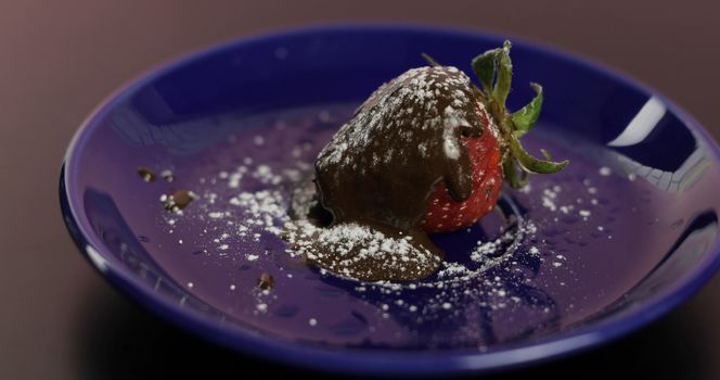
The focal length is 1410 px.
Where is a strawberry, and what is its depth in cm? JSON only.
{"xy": [491, 148], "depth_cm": 31.7}
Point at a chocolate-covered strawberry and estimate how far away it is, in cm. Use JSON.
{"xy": [424, 162], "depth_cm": 30.8}
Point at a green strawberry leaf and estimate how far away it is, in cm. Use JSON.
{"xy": [503, 76], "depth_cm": 31.6}
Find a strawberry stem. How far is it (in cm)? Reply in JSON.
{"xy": [514, 122], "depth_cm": 32.2}
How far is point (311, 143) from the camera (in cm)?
36.8
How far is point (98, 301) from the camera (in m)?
0.31
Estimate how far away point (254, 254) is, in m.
0.31
